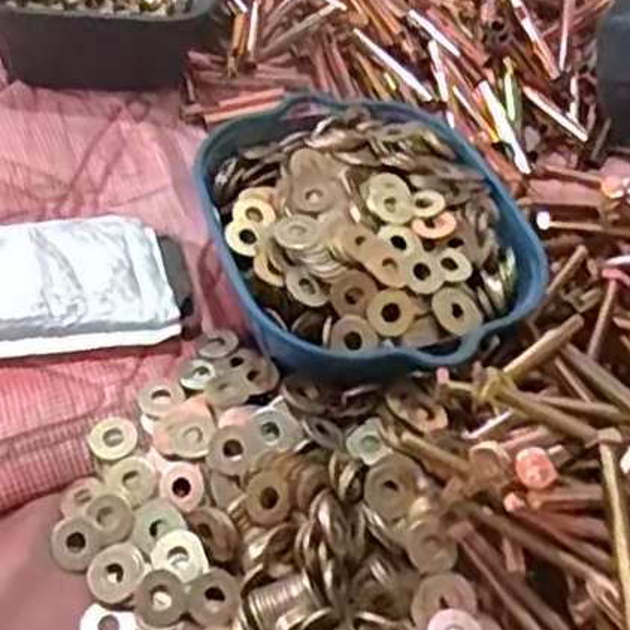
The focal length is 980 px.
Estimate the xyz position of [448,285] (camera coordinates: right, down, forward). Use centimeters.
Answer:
(7.3, -1.7, 54.6)

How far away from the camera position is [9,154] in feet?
1.98

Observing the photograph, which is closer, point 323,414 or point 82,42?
point 323,414

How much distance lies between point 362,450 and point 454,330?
0.269 ft

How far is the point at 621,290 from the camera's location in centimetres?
61.4

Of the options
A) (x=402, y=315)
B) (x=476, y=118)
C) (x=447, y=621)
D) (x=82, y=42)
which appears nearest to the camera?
(x=447, y=621)

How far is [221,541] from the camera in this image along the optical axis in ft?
1.60

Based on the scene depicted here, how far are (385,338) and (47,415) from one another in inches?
7.22

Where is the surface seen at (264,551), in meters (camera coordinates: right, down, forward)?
(-0.025, 0.111, 0.484)

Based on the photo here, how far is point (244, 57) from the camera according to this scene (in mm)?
710

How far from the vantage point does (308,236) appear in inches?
21.03

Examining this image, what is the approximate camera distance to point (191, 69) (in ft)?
2.32

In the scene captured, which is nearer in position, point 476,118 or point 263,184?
point 263,184

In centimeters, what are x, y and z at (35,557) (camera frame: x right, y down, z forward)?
(-13.5, 11.5, 48.2)

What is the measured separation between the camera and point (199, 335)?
1.849ft

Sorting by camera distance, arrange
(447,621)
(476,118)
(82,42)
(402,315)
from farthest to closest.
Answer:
(476,118) → (82,42) → (402,315) → (447,621)

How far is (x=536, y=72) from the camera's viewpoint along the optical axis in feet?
2.49

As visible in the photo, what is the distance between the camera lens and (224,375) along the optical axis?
1.777ft

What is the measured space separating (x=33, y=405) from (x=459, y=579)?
0.23m

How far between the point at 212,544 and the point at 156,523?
3.1cm

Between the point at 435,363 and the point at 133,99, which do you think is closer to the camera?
the point at 435,363

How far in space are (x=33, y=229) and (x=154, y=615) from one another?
0.23 metres

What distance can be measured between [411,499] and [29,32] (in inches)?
15.11
